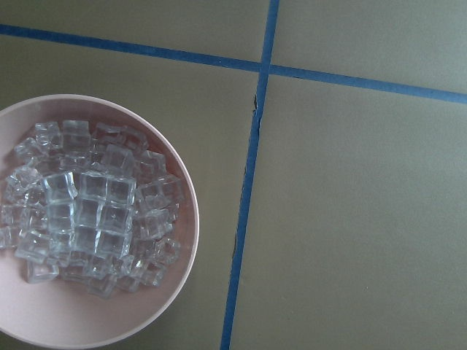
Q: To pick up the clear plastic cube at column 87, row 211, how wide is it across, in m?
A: 0.023 meters
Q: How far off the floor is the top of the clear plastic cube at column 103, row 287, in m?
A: 0.047 meters
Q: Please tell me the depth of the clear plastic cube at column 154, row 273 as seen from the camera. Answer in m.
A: 0.317 meters
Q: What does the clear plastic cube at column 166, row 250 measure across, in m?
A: 0.023 meters
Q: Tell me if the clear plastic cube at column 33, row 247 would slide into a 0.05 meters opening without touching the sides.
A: Yes
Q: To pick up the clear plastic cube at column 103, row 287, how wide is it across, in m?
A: 0.027 meters
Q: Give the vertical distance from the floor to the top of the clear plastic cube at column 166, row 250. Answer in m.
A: 0.051 meters
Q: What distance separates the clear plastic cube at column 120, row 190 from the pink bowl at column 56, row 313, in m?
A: 0.125 meters
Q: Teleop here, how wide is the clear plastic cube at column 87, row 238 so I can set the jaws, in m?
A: 0.021 meters
